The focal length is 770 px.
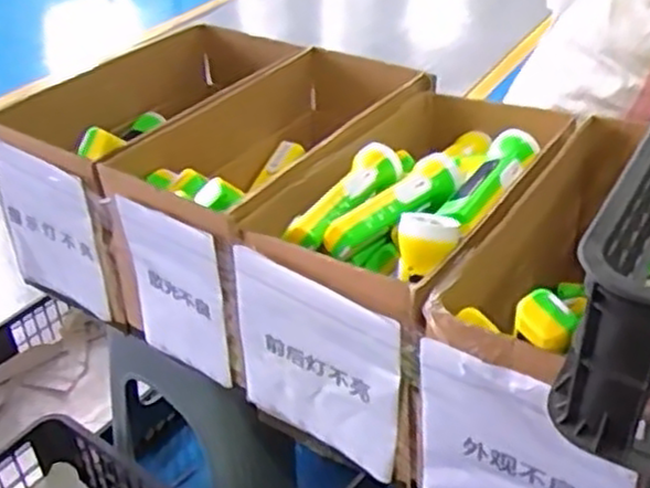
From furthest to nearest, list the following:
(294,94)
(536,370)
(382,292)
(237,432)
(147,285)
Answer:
(294,94)
(237,432)
(147,285)
(382,292)
(536,370)

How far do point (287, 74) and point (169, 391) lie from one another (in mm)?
469

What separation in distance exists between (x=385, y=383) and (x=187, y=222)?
0.840ft

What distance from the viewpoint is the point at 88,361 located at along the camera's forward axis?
165.4 centimetres

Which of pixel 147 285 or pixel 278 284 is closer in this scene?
pixel 278 284

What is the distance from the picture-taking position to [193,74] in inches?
47.51

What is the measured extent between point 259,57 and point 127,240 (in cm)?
47.6

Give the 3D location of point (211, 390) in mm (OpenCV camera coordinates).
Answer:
(-148, 191, 1002)

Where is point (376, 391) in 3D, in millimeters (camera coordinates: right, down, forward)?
(48, 138, 720)

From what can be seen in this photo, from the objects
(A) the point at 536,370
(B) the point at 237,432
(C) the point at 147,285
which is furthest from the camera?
(B) the point at 237,432

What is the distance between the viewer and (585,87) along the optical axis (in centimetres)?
112.7

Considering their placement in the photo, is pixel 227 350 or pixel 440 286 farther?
pixel 227 350

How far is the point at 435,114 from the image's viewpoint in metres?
1.019

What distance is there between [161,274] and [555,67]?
2.273 feet

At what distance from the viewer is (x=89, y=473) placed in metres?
1.219

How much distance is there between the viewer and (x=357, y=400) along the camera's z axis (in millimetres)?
748

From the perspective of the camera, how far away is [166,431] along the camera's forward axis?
149.8 cm

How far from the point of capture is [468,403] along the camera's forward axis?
65.2cm

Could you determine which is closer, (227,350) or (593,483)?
(593,483)

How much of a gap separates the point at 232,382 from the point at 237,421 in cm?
13.9

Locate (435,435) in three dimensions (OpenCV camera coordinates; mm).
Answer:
(101, 175, 706)

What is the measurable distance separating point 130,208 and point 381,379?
32.7cm

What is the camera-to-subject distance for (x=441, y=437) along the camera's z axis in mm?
700
